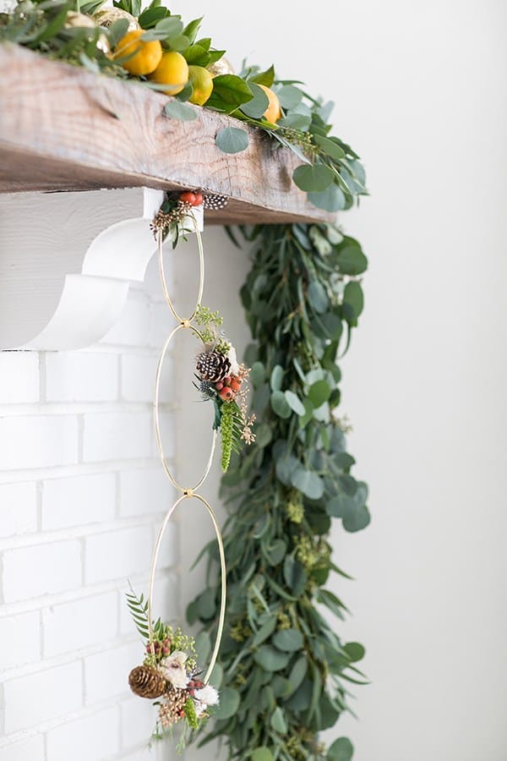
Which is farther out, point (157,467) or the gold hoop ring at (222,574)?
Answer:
point (157,467)
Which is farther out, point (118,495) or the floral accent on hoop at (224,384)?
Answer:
point (118,495)
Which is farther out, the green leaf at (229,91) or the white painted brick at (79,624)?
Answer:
the white painted brick
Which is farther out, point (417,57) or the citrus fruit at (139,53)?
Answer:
point (417,57)
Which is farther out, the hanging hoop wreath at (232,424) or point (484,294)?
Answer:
point (484,294)
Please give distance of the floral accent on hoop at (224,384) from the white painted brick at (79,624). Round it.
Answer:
Straight line: 44cm.
